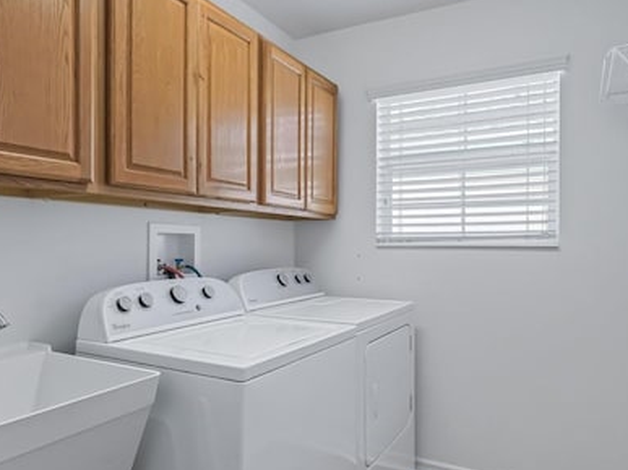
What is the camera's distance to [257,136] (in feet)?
7.03

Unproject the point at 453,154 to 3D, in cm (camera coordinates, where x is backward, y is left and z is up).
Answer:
(-261, -75, 43)

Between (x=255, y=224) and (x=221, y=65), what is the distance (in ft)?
3.23

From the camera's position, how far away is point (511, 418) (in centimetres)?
241

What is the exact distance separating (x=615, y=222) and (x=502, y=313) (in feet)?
2.19

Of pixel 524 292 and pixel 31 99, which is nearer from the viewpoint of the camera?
pixel 31 99

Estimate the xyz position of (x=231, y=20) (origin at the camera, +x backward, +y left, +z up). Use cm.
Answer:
(-198, 33, 87)

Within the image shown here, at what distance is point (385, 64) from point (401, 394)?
5.93ft

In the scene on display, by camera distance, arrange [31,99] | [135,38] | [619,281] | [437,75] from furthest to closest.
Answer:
1. [437,75]
2. [619,281]
3. [135,38]
4. [31,99]

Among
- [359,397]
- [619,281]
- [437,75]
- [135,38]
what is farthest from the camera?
[437,75]

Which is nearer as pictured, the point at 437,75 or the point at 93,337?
the point at 93,337

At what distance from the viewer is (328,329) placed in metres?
1.79

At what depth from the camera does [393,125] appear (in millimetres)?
2773

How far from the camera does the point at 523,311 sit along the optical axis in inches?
94.4

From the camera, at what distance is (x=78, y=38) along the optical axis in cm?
137

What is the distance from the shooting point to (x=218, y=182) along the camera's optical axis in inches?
74.3

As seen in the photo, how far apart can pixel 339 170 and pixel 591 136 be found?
4.28 feet

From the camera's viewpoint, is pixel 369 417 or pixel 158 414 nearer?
pixel 158 414

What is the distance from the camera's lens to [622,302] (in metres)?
2.21

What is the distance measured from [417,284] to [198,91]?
5.04 ft

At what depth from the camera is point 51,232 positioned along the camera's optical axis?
1656 mm

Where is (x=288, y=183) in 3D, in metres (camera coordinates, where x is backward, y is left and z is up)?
(-2.35, 0.12, 0.25)

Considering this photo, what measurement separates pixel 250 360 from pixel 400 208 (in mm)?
1641
